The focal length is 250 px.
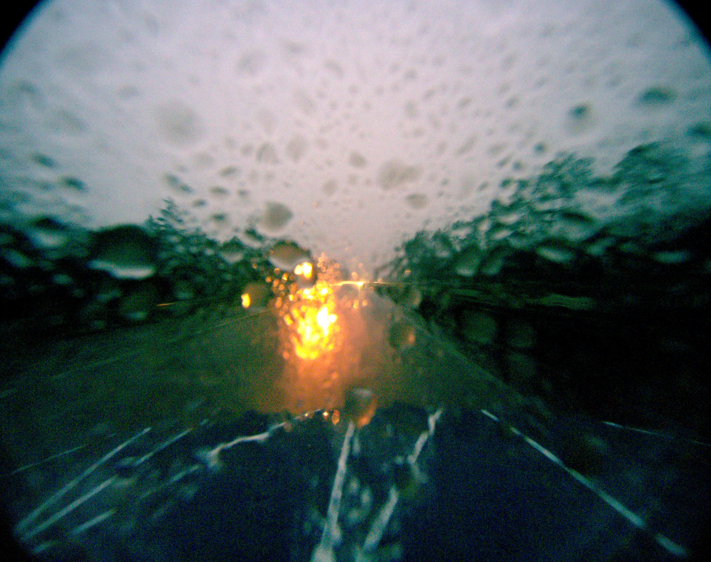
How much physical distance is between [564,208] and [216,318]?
4916cm

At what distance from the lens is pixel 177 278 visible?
26.8 m

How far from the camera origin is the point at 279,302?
21.5 m

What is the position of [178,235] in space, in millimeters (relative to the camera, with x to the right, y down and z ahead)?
(-48524, -13235, 67816)

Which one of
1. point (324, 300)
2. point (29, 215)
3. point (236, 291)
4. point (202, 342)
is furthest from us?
point (236, 291)

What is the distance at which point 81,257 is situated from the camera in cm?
2028

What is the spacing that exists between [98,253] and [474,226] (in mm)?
70551

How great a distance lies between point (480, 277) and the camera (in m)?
60.5

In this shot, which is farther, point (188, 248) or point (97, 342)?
point (188, 248)

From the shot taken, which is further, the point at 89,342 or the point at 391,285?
the point at 391,285

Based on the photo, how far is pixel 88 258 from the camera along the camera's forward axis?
20.3 m

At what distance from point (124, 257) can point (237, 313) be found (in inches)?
631

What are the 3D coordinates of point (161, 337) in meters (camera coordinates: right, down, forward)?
(-6.60, 1.81, 8.45)

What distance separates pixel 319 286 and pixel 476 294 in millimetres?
13138

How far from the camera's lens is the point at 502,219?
5729 cm

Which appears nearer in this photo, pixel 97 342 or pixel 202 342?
pixel 202 342

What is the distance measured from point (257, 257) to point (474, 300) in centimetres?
5006

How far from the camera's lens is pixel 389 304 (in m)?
17.2

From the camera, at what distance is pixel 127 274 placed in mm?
22029

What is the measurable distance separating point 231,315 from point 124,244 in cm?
1690

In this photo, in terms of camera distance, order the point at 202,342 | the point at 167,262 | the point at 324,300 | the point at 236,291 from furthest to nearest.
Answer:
the point at 236,291
the point at 167,262
the point at 324,300
the point at 202,342

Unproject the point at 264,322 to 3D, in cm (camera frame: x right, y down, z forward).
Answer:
(-399, 168, 1082)

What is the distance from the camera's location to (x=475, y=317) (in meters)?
9.85
